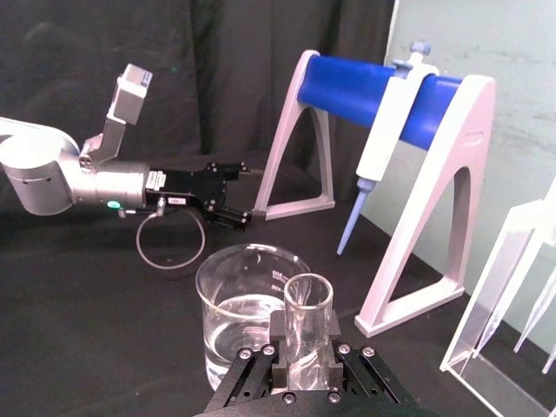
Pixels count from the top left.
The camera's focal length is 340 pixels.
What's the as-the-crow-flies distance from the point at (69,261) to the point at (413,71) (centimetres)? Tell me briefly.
48.4 cm or so.

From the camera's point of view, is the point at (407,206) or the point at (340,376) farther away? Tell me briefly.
Looks like the point at (407,206).

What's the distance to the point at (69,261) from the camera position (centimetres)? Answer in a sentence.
The camera is 46.7 cm from the point at (69,261).

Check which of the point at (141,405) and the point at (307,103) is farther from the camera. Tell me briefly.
Probably the point at (307,103).

